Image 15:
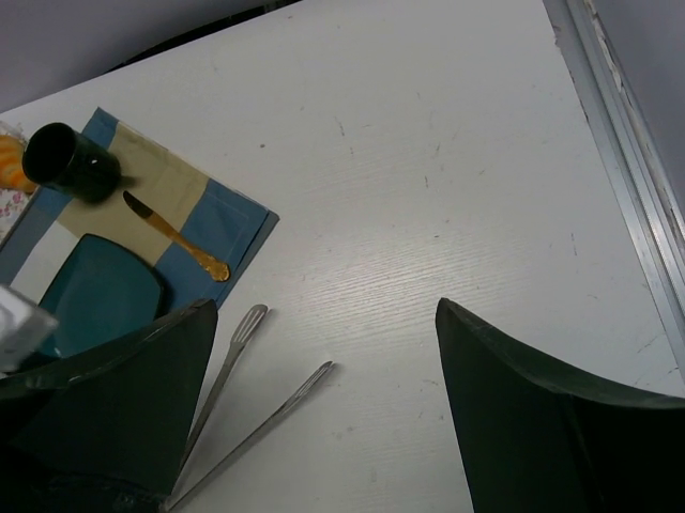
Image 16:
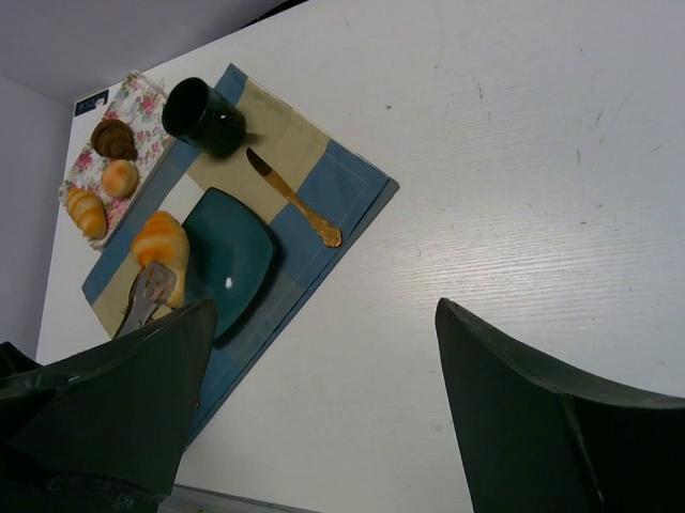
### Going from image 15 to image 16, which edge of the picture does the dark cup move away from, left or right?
left

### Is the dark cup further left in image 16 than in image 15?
no

